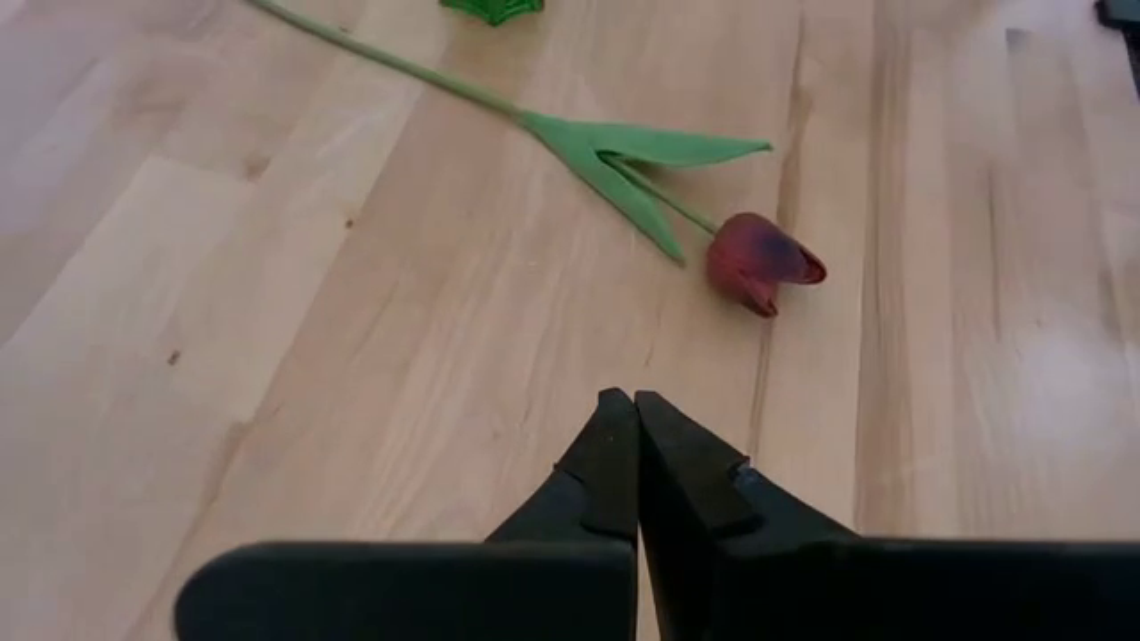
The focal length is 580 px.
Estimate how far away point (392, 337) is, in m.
0.235
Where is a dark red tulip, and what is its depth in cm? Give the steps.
Pixel: (763, 262)
Edge pixels: (735, 301), (786, 234)
Apparent size = sqrt((786 - 735)^2 + (301 - 234)^2) = 84 px
Actual size ≈ 3.5 cm
Distance from the camera = focal length * actual size / apparent size = 580 * 3.5 / 84 = 24.2 cm
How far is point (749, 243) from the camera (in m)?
0.247
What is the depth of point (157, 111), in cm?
26.1
